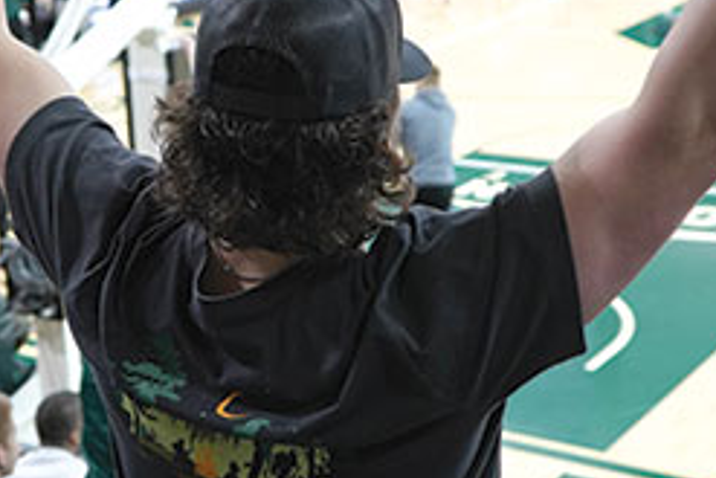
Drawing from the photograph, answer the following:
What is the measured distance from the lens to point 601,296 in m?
1.31

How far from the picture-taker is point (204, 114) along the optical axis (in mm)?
1395

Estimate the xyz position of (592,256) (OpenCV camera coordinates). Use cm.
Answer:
(18, 1, 129)

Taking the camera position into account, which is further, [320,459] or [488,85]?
[488,85]

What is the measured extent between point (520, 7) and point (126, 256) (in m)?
17.0

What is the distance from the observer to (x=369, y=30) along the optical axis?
1359mm

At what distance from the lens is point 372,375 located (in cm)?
133

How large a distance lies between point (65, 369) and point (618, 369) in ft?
9.81

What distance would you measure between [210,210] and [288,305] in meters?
0.10

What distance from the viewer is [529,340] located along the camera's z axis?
1304mm

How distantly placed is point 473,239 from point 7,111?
55 cm

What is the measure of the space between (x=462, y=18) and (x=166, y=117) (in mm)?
16380

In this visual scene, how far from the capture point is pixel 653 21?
16.9 m

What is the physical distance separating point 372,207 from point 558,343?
0.19 meters

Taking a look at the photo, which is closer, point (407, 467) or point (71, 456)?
point (407, 467)

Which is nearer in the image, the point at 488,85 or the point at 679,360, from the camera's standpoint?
the point at 679,360

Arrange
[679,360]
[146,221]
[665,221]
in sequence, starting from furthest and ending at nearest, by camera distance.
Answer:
[679,360] → [146,221] → [665,221]

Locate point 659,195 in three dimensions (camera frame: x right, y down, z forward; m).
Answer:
(0.22, -0.03, 1.26)

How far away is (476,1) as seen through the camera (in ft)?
61.3

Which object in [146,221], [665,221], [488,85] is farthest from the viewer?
[488,85]

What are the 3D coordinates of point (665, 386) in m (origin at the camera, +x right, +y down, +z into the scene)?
(1.50, 0.73, 8.33)

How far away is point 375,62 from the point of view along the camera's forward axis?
4.47ft

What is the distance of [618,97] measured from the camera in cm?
1421
